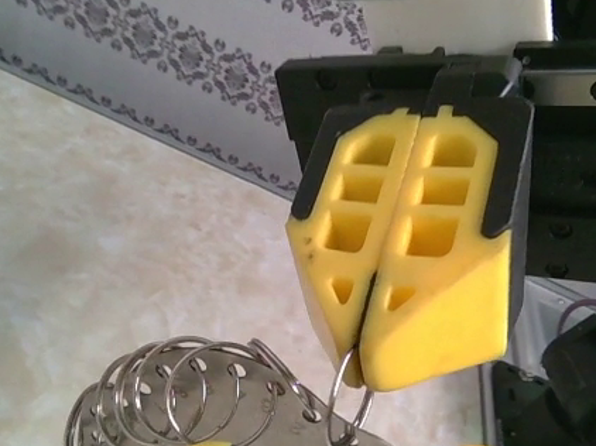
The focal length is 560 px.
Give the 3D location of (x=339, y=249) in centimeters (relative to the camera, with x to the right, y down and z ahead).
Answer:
(1.0, 0.6, 13.1)

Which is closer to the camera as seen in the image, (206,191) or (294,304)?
(294,304)

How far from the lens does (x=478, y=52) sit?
0.16m

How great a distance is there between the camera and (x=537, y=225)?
0.529ft

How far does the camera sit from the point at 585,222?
155mm

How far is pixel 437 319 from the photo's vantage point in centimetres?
10.8

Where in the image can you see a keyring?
[153, 405]

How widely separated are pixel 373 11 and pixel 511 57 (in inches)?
1.60

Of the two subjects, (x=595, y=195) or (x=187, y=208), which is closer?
(x=595, y=195)

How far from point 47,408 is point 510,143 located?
35.6 cm

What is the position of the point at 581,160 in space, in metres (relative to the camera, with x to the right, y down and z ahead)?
(0.079, -0.018, 0.150)

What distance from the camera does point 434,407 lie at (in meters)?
0.49

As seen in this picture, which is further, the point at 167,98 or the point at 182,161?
the point at 167,98

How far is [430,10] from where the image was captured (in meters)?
0.15

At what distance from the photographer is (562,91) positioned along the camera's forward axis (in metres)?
0.15

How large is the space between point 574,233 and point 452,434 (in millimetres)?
367

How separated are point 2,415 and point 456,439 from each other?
0.35 metres

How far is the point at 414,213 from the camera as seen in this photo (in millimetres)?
119
